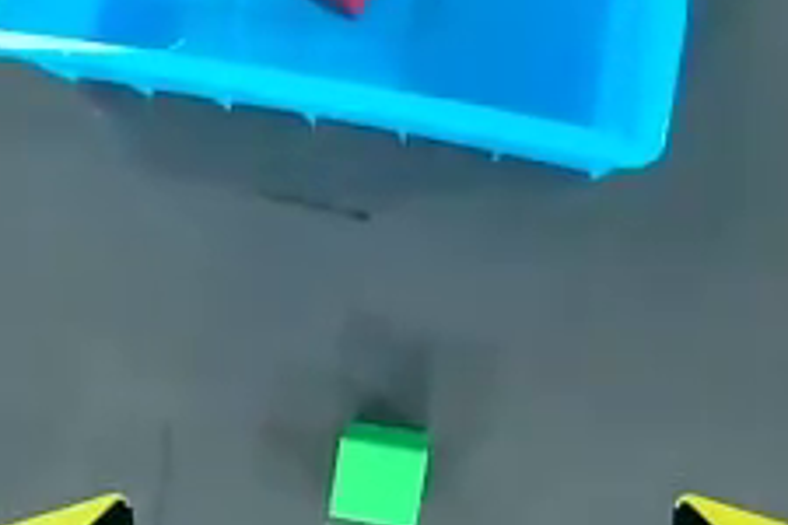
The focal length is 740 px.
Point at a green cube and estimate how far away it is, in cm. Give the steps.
Position in the image: (379, 456)
Edge pixels: (338, 470), (424, 482)
Apparent size = sqrt((424 - 338)^2 + (482 - 470)^2) = 87 px
Real size ≈ 2.9 cm
Distance = focal length * real size / apparent size = 740 * 2.9 / 87 = 24.7 cm
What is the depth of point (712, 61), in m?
0.27
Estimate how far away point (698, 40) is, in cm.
26.8
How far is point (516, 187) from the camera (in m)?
0.27
